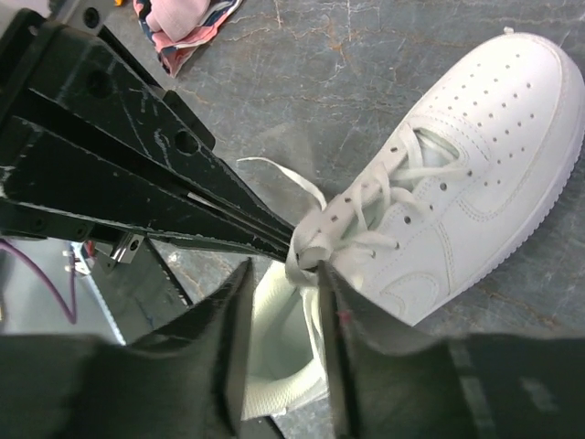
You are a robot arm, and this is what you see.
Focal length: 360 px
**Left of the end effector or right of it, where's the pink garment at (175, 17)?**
left

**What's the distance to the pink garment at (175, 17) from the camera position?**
40 centimetres

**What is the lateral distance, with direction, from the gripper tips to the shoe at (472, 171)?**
9 centimetres to the right

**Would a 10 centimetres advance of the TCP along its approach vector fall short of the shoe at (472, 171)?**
no

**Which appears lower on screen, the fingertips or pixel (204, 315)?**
pixel (204, 315)

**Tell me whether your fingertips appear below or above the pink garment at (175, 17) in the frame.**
below

